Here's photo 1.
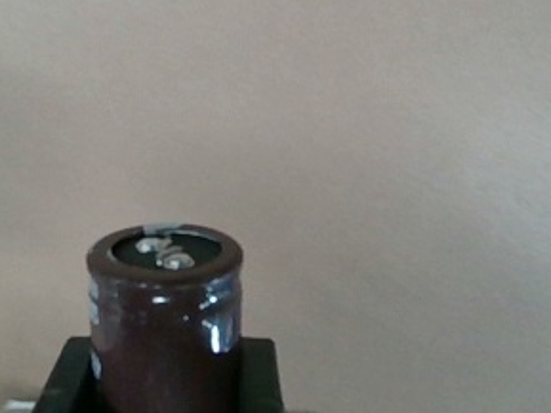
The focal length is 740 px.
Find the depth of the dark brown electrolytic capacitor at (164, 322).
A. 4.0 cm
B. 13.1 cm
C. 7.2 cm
B
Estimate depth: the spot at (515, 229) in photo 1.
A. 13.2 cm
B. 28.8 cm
B
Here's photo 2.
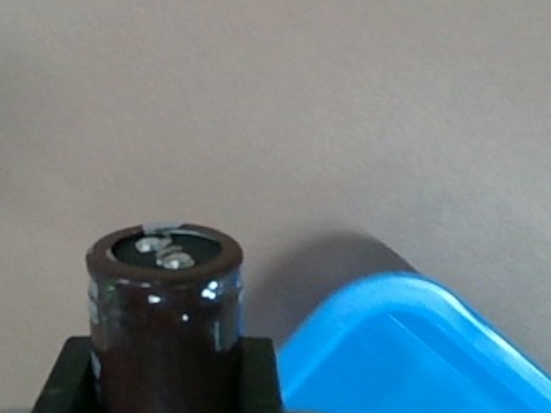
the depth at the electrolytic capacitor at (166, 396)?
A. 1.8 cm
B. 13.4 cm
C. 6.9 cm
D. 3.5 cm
B
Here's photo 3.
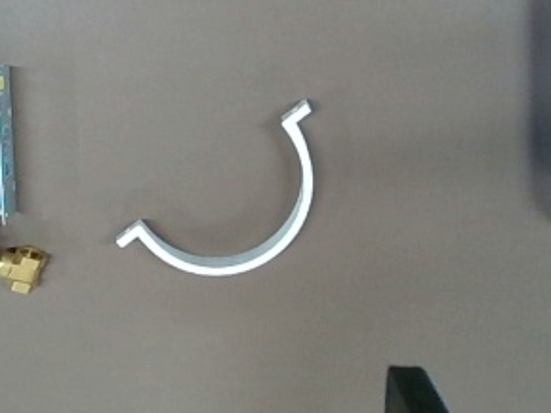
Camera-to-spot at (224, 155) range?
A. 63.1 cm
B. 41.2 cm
A
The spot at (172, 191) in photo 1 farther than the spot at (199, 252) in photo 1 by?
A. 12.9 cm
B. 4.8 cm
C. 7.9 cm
A
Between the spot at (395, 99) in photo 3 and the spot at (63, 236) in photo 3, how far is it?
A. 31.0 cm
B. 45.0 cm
A
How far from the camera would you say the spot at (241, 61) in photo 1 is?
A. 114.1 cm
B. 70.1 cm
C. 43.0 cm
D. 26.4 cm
D
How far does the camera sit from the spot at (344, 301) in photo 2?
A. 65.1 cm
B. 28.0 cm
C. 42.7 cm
B
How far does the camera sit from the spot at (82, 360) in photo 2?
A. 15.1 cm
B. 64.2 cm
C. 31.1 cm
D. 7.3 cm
A
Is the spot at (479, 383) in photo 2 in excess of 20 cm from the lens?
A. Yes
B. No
A
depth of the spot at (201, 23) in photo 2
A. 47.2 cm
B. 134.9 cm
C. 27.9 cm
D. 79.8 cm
C
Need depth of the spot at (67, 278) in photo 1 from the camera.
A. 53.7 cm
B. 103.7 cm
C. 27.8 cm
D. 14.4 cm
C
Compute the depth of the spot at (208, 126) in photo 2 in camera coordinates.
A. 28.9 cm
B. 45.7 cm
A
